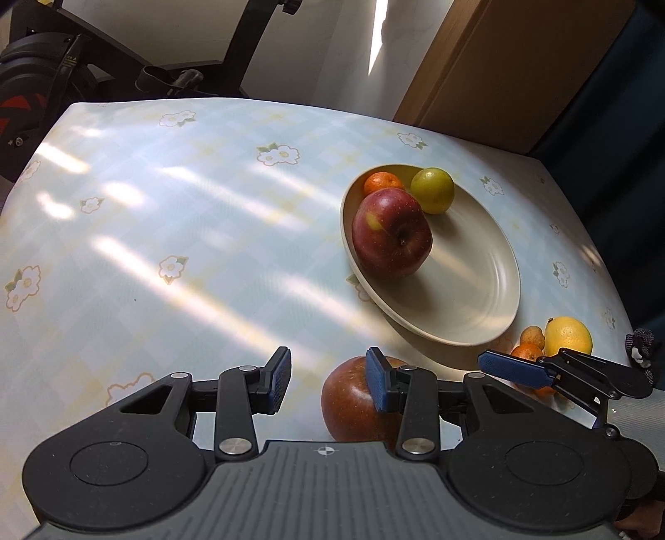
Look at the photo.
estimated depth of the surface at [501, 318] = 10 inches
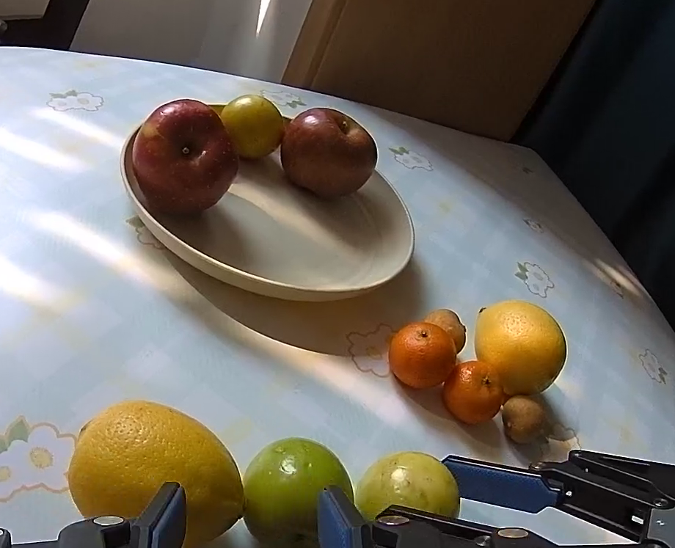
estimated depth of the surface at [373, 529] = 4 inches
